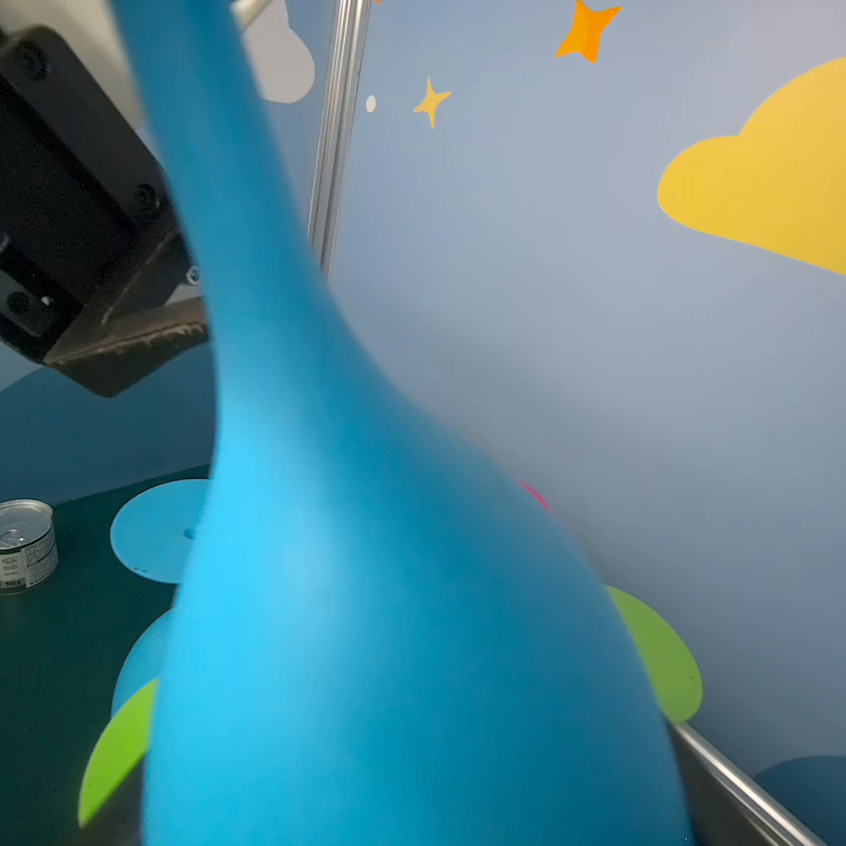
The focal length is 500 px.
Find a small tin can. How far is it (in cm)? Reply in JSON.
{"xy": [9, 532], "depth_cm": 53.7}
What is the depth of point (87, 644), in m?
0.514
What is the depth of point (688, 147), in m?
0.440
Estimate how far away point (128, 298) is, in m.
0.151
